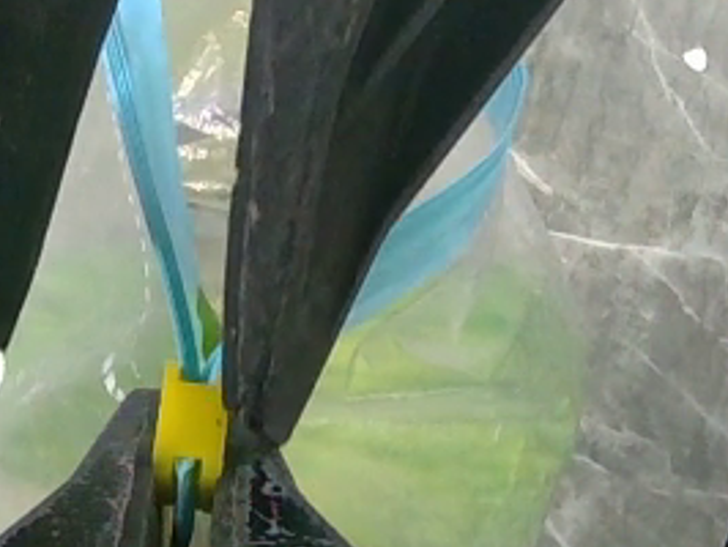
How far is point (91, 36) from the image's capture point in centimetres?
14.1

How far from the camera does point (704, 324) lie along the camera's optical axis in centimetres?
40.4

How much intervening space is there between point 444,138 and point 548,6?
0.82 inches

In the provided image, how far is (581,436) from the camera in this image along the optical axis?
39.5 centimetres

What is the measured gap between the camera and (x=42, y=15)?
5.04 inches

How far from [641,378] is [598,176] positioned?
0.275 ft

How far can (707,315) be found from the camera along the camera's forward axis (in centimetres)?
40.6

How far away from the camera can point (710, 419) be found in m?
0.39

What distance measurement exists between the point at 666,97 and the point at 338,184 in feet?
1.18

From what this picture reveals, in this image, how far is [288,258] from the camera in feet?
0.35

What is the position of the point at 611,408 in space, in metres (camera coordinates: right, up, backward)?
(0.088, -0.049, -0.397)

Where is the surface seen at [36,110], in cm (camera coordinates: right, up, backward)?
(-4.1, 2.0, -13.1)

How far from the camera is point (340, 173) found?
4.29 inches

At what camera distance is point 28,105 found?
12.8cm

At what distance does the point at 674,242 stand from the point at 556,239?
0.04 m

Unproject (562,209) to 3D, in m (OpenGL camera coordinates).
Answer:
(0.077, 0.025, -0.431)

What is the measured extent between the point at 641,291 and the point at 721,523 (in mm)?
88
